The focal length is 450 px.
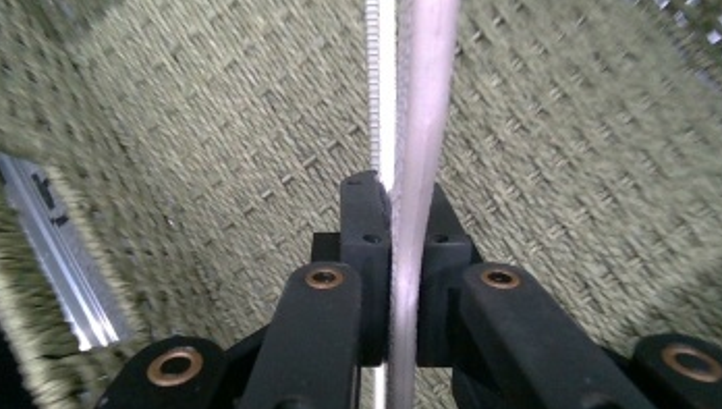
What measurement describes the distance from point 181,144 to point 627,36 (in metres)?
0.226

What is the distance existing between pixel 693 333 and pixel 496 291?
0.179m

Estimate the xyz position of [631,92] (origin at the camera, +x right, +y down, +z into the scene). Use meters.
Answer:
(0.124, -0.051, 0.206)

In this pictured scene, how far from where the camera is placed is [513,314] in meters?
0.068

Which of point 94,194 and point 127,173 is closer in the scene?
point 94,194

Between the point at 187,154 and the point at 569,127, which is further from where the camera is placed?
the point at 187,154

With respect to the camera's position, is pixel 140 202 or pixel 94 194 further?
pixel 140 202

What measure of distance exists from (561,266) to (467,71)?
0.102 meters

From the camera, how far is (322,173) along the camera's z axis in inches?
8.89

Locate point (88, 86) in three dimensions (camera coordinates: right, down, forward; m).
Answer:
(-0.154, -0.067, 0.252)

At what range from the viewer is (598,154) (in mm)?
206

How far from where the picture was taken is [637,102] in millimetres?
205

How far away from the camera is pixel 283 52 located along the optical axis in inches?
9.30

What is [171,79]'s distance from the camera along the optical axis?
0.804ft

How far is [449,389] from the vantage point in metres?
0.209

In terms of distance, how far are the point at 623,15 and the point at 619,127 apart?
0.174ft

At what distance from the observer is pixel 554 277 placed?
0.205m

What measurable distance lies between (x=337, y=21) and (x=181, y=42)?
0.288 ft

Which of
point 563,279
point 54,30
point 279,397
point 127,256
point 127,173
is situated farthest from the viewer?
point 54,30

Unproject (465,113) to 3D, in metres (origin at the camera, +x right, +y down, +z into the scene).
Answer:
(0.050, -0.044, 0.217)

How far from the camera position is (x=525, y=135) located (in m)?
0.212

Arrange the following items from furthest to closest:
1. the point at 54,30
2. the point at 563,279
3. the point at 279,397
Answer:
the point at 54,30 → the point at 563,279 → the point at 279,397

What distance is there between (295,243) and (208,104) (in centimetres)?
8.9
